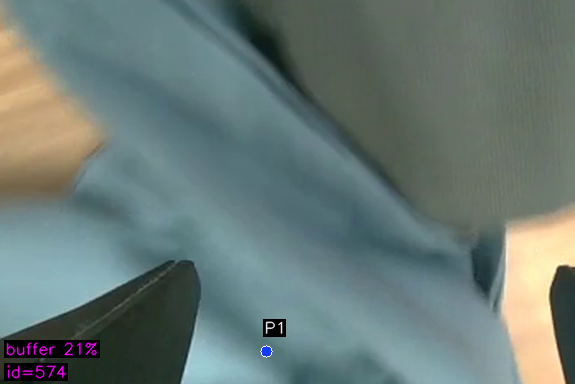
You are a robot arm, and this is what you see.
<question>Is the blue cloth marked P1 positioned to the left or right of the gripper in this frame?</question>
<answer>left</answer>
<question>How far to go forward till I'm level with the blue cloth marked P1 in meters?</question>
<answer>0.029</answer>
